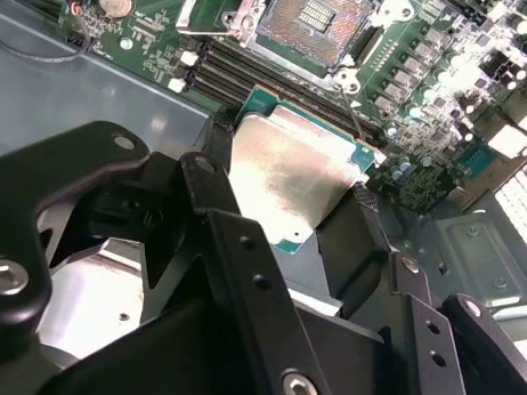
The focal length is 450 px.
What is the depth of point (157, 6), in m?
0.280
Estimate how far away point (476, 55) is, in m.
0.290
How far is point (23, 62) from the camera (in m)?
0.258
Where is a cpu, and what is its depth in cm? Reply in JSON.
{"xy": [289, 192], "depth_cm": 15.3}
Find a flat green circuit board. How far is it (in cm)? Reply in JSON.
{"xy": [437, 61], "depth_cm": 29.3}
